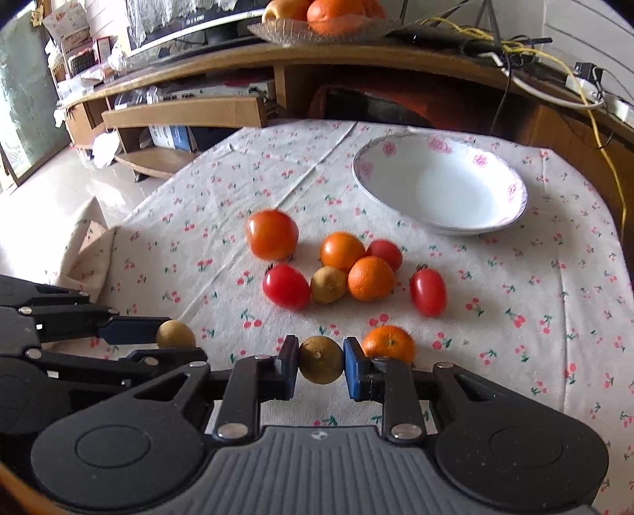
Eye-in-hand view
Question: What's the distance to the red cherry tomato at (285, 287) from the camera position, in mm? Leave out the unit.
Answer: 203

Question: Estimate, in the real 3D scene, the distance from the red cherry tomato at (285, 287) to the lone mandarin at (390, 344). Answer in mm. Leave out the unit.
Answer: 80

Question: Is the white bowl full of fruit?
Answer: No, the white bowl is empty.

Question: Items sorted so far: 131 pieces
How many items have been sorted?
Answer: 131 pieces

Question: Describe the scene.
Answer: A black two-fingered gripper reaches over a table covered with a white cloth printed with small red motifs. Red tomatoes, orange citrus fruits and small brownish-green round fruits lie on the cloth near an empty white dish. Behind the table is a wooden desk with cables and a glass bowl of fruit on top.

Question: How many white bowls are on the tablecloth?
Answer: One

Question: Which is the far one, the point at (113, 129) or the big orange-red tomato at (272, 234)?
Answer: point at (113, 129)

